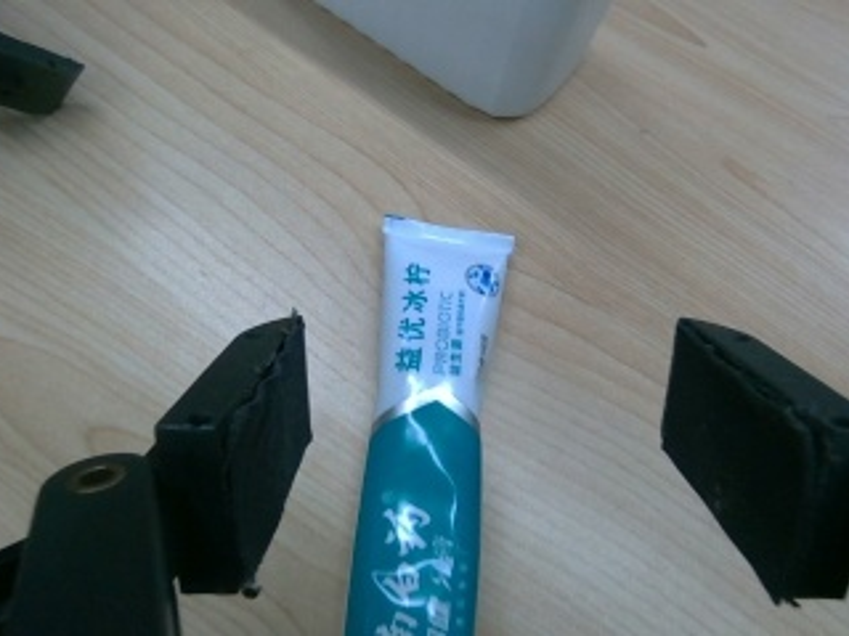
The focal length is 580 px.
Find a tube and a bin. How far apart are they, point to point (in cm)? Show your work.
Tube: pixel (428, 449), depth ≈ 16.3 cm
Bin: pixel (486, 46), depth ≈ 19.7 cm
Difference in the image plane ≈ 13.2 cm
Depth difference = 19.7 - 16.3 = 3.4 cm
Straight-line distance = sqrt(difference in the image plane^2 + depth difference^2) = sqrt(13.2^2 + 3.4^2) = 13.6 cm
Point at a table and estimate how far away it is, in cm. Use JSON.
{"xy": [75, 306], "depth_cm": 18.4}
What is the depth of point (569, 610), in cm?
17.0
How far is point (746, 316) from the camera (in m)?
0.214
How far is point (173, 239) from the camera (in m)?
0.196
